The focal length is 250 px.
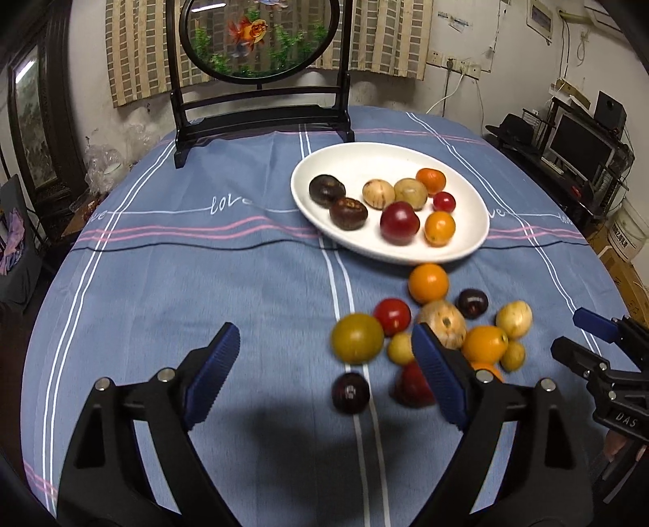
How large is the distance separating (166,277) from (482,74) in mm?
1565

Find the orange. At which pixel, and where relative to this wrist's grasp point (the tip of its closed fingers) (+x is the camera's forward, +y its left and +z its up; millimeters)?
(428, 282), offset (68, -88, 13)

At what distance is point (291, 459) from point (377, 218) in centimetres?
25.9

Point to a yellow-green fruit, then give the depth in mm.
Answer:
(357,337), 161 mm

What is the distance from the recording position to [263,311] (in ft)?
0.67

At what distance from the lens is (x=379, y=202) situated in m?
0.29

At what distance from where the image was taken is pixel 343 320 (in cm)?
17.2

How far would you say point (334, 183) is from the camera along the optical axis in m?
0.29

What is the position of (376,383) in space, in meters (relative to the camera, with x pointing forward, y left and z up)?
(0.168, -0.039, -0.095)

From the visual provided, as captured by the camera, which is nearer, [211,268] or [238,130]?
[211,268]

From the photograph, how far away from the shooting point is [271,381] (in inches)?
6.51

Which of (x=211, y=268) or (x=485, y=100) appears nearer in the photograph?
(x=211, y=268)

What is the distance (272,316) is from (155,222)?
213 millimetres

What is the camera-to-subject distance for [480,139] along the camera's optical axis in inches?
21.08

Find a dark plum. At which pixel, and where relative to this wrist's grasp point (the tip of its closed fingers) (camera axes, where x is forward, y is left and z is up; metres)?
(351, 392), offset (0.013, -0.017, -0.053)

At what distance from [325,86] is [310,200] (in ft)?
1.02

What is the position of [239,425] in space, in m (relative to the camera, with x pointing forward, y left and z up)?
(0.140, 0.060, -0.119)

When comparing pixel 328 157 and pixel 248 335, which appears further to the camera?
pixel 328 157

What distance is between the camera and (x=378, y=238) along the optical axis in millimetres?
266

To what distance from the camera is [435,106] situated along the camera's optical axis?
100.1 centimetres
